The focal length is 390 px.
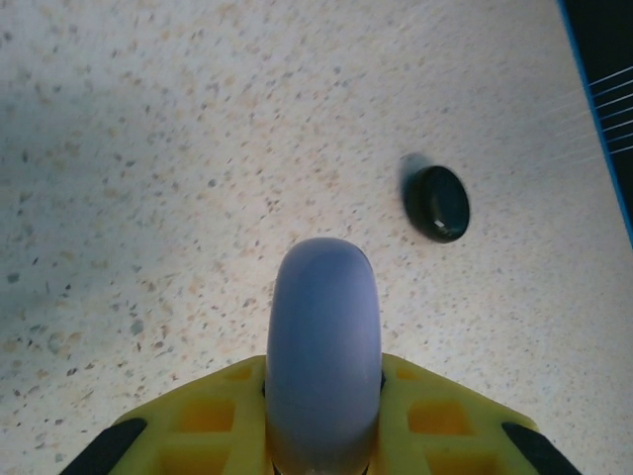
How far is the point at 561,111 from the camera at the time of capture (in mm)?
460

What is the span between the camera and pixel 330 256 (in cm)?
7.0

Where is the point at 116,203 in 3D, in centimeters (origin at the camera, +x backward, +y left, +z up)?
(-13.5, 7.1, 1.2)

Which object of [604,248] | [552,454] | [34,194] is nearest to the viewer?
[552,454]

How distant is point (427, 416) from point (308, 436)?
0.022 meters

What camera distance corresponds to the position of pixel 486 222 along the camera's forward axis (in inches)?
11.69

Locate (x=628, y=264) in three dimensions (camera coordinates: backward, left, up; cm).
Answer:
(-52.1, -42.7, -3.8)

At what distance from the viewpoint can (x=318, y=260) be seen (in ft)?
0.228

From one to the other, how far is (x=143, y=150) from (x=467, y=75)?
28.2 cm

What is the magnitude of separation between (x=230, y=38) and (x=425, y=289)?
0.174 m

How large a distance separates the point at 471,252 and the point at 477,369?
8.0cm

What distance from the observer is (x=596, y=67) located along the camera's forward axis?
1.904ft

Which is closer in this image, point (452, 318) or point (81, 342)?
point (81, 342)

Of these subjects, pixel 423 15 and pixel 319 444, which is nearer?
pixel 319 444

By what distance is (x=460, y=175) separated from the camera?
0.285m

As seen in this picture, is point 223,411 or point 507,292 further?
point 507,292

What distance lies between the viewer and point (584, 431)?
0.337 meters

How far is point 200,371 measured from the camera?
5.63 inches

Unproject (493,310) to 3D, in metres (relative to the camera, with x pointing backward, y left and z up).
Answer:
(-0.280, -0.129, -0.054)

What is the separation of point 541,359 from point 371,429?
314 millimetres

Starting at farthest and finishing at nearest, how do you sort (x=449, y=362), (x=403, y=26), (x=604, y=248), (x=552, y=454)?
(x=604, y=248) > (x=403, y=26) > (x=449, y=362) > (x=552, y=454)

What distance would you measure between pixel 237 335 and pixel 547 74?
1.598 ft

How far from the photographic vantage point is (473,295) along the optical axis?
10.50 inches
